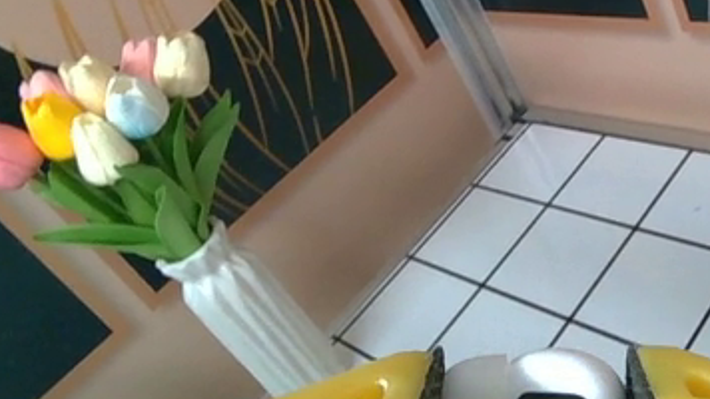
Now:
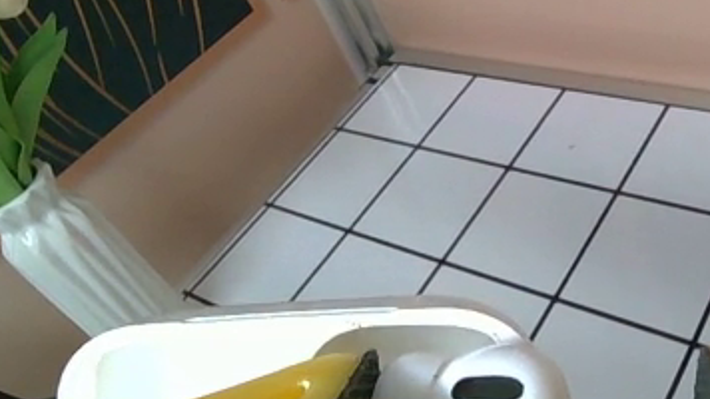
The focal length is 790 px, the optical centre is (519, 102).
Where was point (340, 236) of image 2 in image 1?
[474, 290]
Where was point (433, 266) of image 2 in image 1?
[561, 324]
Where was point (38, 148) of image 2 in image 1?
[215, 204]
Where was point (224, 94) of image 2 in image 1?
[371, 152]
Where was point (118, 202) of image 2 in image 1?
[278, 252]
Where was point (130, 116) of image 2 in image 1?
[289, 173]
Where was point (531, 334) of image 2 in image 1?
hidden
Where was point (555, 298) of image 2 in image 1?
hidden
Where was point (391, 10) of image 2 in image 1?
[524, 71]
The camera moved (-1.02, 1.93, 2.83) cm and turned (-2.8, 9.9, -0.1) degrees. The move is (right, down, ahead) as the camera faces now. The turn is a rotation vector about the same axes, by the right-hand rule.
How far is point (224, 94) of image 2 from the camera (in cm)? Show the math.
Match in image 1: (371, 152)
Lens distortion: small
With the camera's turn undone = (371, 152) rotated by (2.8, -9.9, 0.1) degrees = (224, 114)
Parallax in y = 114 - 94 = 20 px
Pixels from centre = 114 - 102 = 12 px
Depth = (focal length * move down - pixels from centre * move ahead) / parallax = (790 * 1.93 - 12 * 2.83) / 20 = (1524.7 - 33.96) / 20 = 1490.74 / 20 = 74.5 cm
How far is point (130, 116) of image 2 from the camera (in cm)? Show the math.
Match in image 1: (289, 173)
Lens distortion: small
With the camera's turn undone = (289, 173) rotated by (2.8, -9.9, 0.1) degrees = (132, 137)
Parallax in y = 137 - 116 = 21 px
Pixels from centre = 137 - 102 = 35 px
Depth = (focal length * move down - pixels from centre * move ahead) / parallax = (790 * 1.93 - 35 * 2.83) / 21 = (1524.7 - 99.05) / 21 = 1425.65 / 21 = 67.9 cm
